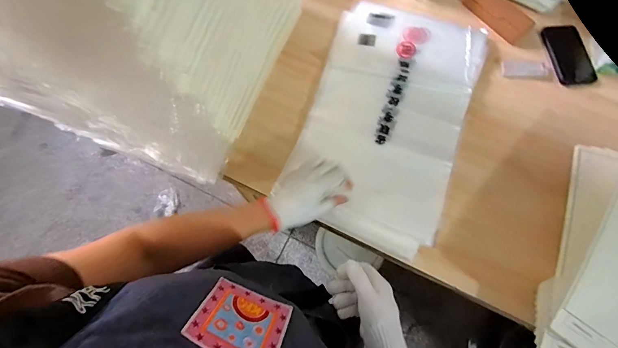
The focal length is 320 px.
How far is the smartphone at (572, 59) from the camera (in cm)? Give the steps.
Edge pixels: (556, 26), (580, 85)
Physical size across the line of sight ≈ 13.9 cm
Size in the image = √((580 - 556)² + (85 - 26)²) = 64 px
Depth = focal length · physical size / size in the image = 320 · 13.9 / 64 = 69.5 cm
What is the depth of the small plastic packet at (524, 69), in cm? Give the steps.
Edge pixels: (501, 68), (548, 69)
Physical size across the line of sight ≈ 10.0 cm
Size in the image = √((548 - 501)² + (69 - 68)²) = 47 px
Depth = focal length · physical size / size in the image = 320 · 10.0 / 47 = 68.1 cm
